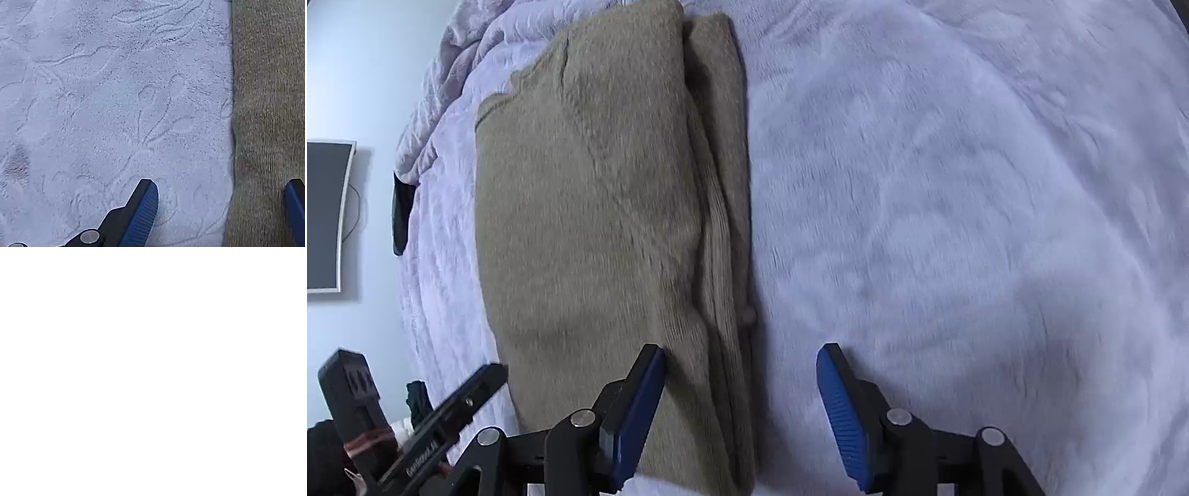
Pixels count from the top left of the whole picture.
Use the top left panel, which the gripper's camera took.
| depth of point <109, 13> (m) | 0.171 |
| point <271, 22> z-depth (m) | 0.133 |
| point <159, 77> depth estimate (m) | 0.159 |
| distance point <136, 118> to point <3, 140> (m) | 0.092 |
